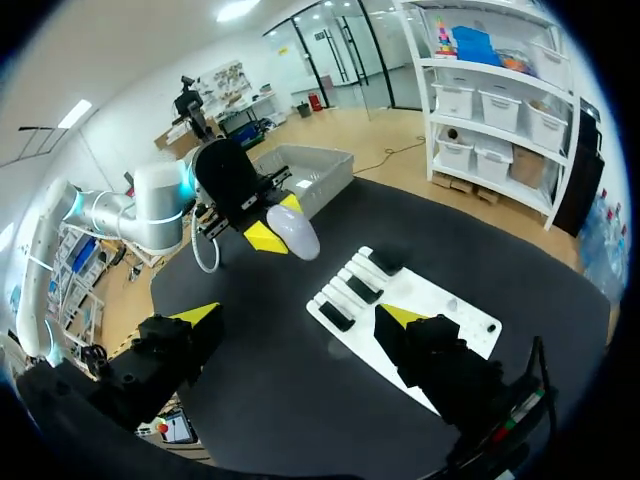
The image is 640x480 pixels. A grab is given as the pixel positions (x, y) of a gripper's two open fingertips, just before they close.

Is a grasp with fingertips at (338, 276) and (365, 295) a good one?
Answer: No

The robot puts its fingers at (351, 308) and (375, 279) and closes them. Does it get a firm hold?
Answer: Yes

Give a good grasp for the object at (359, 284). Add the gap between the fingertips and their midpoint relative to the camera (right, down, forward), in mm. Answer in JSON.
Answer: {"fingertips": [[356, 303], [372, 283]], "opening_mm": 43, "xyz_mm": [91, 96, 317]}

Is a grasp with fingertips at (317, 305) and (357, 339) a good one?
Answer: Yes

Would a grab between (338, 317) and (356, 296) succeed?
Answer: No

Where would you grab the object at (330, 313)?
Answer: [[329, 330], [347, 310]]

